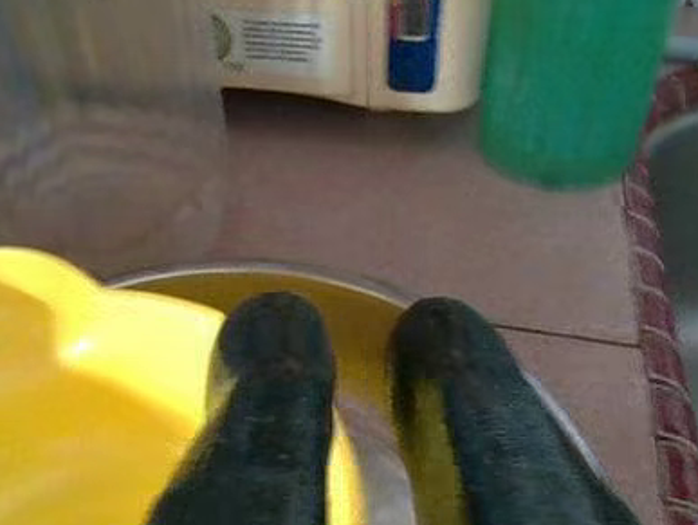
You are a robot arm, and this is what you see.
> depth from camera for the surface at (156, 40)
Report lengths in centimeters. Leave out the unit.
20.7
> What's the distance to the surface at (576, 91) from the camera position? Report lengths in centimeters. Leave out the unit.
25.2
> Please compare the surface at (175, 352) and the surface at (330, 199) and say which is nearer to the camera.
surface at (175, 352)
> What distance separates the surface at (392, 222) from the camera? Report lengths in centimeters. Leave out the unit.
26.1
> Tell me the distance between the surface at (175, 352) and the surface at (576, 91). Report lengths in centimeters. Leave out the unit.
17.0
